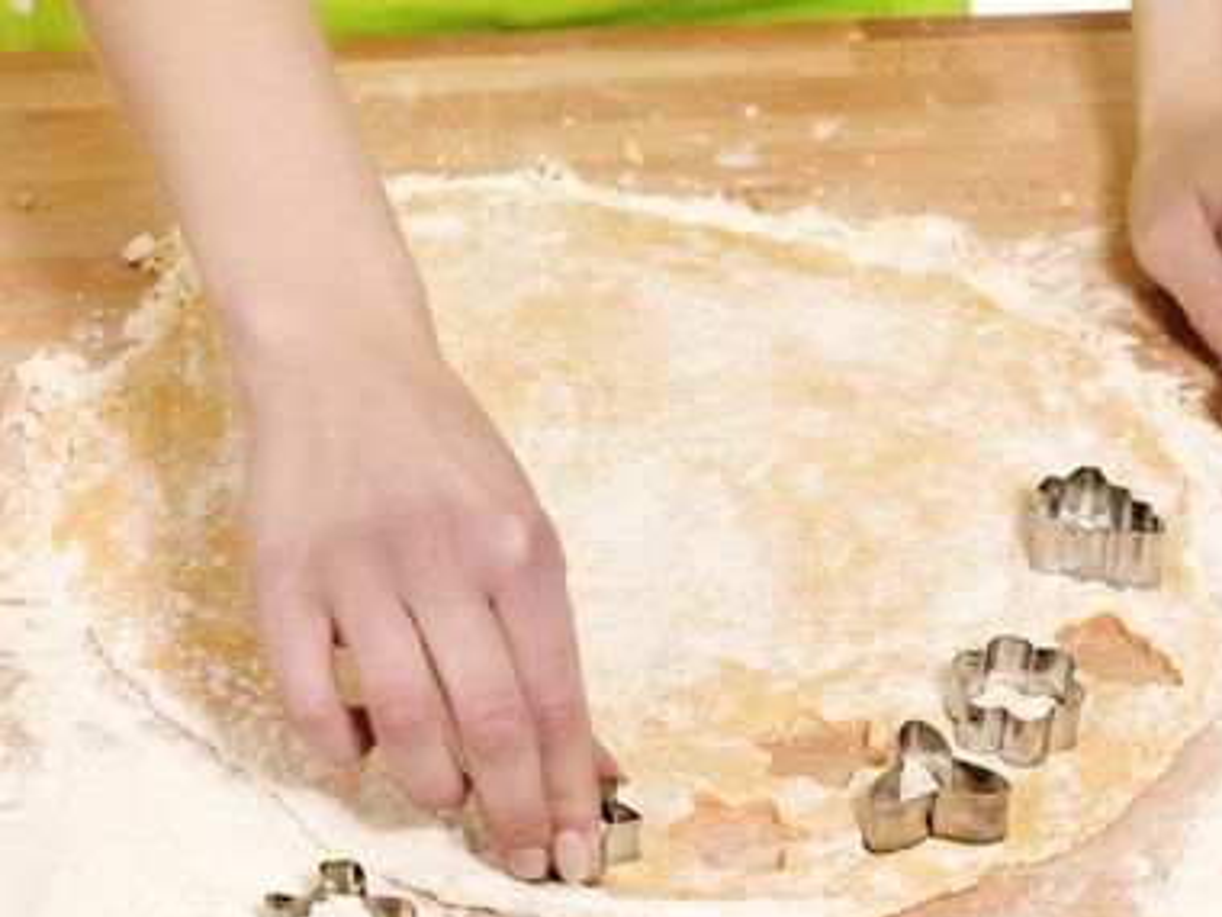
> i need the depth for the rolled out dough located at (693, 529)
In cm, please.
120.7 centimeters
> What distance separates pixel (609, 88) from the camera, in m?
1.443 meters
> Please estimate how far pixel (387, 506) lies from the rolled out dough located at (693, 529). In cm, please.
21.6 centimeters
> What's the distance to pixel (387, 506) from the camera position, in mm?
1004 millimeters
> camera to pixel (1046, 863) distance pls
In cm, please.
110.7 centimeters
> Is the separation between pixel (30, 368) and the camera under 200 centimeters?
Yes
